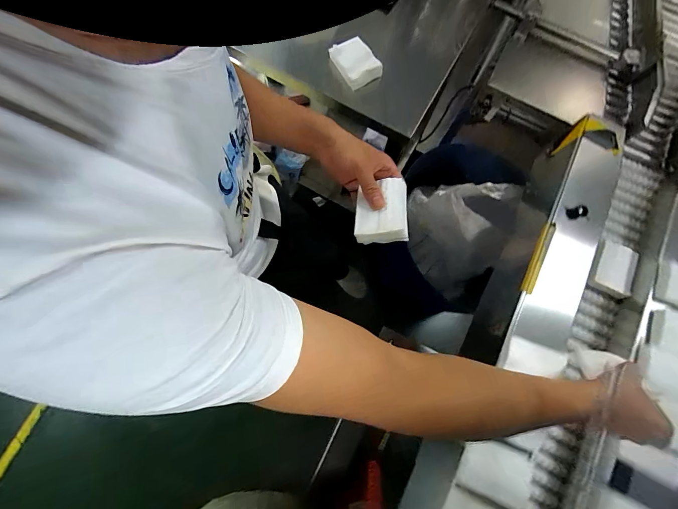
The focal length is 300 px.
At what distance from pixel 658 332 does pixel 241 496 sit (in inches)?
48.53

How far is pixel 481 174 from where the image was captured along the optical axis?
3.767ft

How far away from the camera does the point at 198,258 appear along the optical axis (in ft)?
0.581

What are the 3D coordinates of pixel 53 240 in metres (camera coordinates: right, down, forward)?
(-0.121, -0.006, 0.128)

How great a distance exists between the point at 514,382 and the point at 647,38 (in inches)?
34.57

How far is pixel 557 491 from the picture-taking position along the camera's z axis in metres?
0.522

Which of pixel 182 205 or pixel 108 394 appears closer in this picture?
pixel 108 394

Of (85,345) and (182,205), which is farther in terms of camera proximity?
(182,205)

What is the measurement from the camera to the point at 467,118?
3.653 ft

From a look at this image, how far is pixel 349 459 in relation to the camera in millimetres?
1191

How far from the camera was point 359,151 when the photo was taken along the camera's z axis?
43.8 centimetres

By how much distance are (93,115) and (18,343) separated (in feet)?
0.367

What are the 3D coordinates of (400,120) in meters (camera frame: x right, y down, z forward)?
(0.162, -0.350, 0.792)

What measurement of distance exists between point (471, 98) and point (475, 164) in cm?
23.2

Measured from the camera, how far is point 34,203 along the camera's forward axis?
0.128 metres

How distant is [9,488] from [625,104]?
96.96 inches

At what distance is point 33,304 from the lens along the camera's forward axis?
125 millimetres

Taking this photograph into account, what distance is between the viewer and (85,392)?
149mm

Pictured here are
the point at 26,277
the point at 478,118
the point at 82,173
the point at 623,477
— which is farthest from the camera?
the point at 478,118

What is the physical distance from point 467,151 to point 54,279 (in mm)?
1283

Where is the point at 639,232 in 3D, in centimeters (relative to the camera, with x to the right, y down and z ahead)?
(61.9, -4.5, 62.2)

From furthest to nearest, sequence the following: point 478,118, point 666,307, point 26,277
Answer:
point 478,118 > point 666,307 > point 26,277

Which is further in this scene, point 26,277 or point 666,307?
point 666,307
